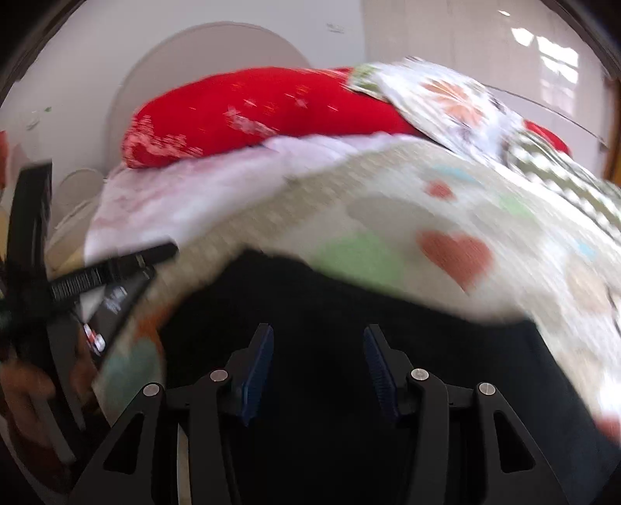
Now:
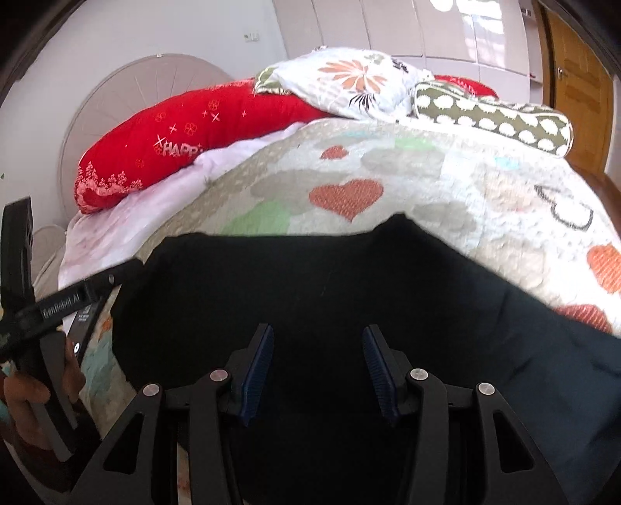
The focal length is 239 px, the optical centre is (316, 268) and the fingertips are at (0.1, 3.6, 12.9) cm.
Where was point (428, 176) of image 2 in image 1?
[531, 255]
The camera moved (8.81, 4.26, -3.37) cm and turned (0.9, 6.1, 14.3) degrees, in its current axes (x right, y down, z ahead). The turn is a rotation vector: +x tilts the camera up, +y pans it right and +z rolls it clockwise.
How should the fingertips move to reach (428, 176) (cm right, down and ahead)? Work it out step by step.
In image 1: (531, 255)
Lens distortion: too large to triangulate
Depth by eye ≈ 27.4 cm
Right of the camera ≈ 14.9 cm
Down from the camera ≈ -12.1 cm
From the fingertips = (right, down, depth) - fingertips = (14.9, -12.1, 27.4) - (0.1, 3.6, 12.9) = (14.8, -15.7, 14.5) cm
If I closed now, would that point be between the fingertips? no
